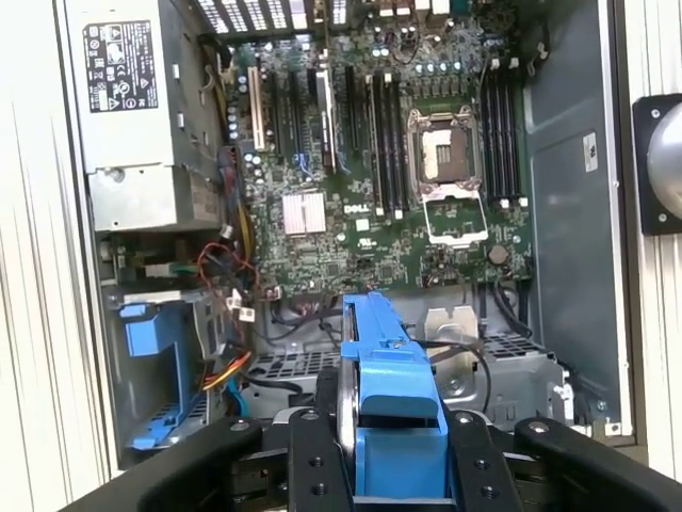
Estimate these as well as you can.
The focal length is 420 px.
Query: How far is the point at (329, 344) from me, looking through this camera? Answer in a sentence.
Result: That's 478 millimetres.
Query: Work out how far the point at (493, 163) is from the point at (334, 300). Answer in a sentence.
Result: It comes to 231 millimetres.
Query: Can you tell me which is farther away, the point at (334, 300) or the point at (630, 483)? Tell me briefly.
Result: The point at (334, 300), I'd say.
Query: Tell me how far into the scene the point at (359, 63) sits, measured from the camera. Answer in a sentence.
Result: That's 456 millimetres.
